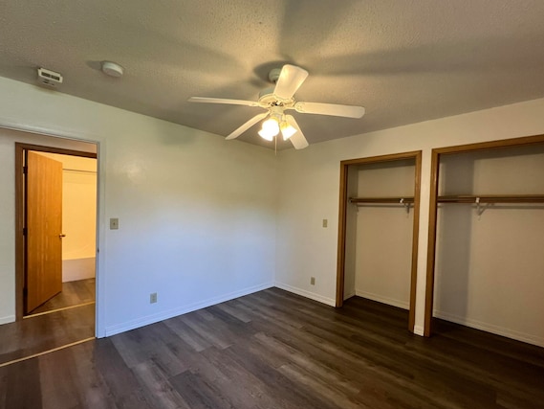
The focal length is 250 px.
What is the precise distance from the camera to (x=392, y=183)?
3.56m

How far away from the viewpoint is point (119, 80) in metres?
2.06

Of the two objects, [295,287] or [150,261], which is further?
[295,287]

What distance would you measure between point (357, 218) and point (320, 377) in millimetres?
2451

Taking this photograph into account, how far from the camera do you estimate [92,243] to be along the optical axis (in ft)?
15.5

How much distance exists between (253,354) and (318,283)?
164cm

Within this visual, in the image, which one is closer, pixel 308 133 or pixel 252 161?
pixel 308 133

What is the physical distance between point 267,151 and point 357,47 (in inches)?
106

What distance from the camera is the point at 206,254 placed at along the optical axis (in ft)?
11.2

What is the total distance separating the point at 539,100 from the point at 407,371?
2.61m

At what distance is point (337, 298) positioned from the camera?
3.41 metres

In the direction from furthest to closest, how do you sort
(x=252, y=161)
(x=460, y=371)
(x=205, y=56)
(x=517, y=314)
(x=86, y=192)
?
1. (x=86, y=192)
2. (x=252, y=161)
3. (x=517, y=314)
4. (x=460, y=371)
5. (x=205, y=56)

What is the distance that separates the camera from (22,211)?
9.47ft

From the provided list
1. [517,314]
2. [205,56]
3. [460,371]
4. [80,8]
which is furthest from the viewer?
[517,314]

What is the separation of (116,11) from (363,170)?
3427 mm

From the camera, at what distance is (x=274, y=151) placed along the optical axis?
13.9 feet

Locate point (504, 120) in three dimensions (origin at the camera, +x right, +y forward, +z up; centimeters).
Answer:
(216, 229, 78)

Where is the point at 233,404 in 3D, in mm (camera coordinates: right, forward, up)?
(-270, 1695, -1425)

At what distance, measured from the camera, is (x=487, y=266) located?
109 inches

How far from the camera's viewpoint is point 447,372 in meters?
2.07

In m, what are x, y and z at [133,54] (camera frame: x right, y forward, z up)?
(-0.92, 1.70, 0.99)

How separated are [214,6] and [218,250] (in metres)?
2.83

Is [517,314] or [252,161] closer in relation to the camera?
[517,314]
